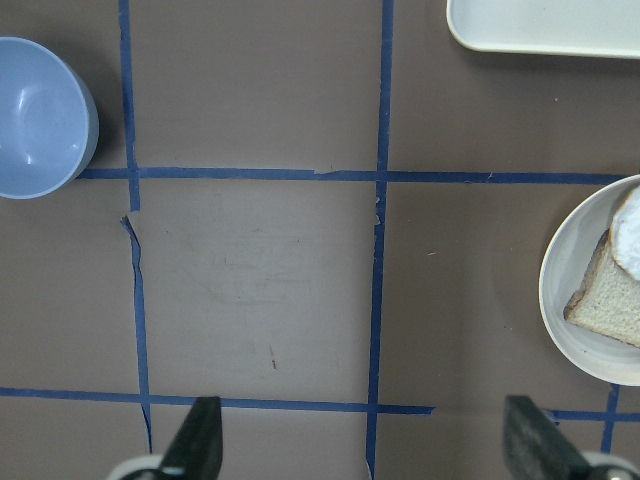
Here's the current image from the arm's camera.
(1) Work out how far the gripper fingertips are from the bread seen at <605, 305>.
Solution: About 14.5 inches straight-line.
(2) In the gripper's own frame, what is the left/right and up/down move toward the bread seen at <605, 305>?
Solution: It's 9.8 inches right and 1.3 inches down in the gripper's frame.
